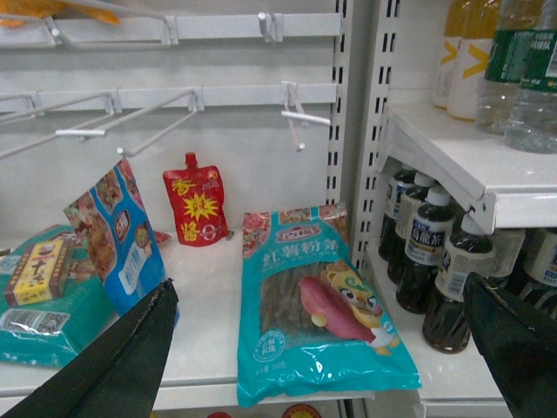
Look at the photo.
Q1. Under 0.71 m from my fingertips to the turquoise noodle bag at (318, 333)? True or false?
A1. True.

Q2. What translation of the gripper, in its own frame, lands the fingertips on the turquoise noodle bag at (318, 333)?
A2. Right by 0.030 m / down by 0.258 m / forward by 0.211 m.

